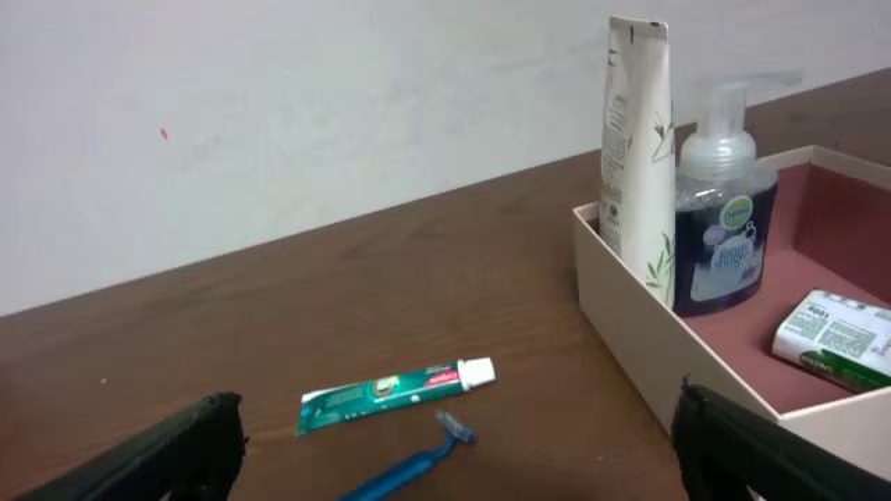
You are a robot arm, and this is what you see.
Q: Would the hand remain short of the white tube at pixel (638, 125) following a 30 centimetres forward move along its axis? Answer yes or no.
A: no
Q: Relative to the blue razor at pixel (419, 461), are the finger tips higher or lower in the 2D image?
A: The finger tips are higher in the 2D image.
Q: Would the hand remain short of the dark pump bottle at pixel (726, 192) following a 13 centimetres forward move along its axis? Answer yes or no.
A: yes
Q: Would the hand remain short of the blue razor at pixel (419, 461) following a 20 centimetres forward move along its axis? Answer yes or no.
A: no
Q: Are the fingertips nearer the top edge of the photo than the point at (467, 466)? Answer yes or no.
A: Yes.
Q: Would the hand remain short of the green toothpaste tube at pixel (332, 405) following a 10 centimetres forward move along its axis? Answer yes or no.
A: yes
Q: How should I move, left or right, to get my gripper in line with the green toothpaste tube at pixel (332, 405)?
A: It's left for the green toothpaste tube at pixel (332, 405).
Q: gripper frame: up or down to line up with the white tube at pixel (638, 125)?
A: To aim directly at the white tube at pixel (638, 125), the end effector must shift, in its own frame, up.
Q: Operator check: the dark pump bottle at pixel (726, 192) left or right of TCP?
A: Looks like right.
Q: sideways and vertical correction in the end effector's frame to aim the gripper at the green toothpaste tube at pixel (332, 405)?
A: Aligning the claw with the green toothpaste tube at pixel (332, 405) in gripper coordinates takes 8.3 centimetres left and 16.8 centimetres down.
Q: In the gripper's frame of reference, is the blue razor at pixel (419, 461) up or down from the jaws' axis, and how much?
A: The up/down offset of the blue razor at pixel (419, 461) from the tool axis, in the gripper's own frame, is 16.5 centimetres down.
